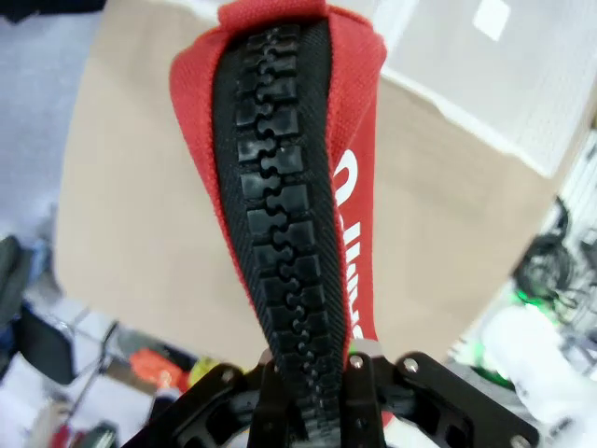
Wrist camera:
farther from camera (the point at (557, 238) vs the point at (567, 105))	the point at (557, 238)
the point at (325, 218) range from camera	7.1 centimeters
viewer distance to the point at (397, 58)	29.8 centimeters
depth to the point at (62, 416)	197.8 centimeters
the point at (83, 341) distance from viewpoint	166.4 centimeters
the point at (429, 22) camera distance	28.1 centimeters
dist the point at (62, 416) to the point at (397, 58)	315.3 centimeters
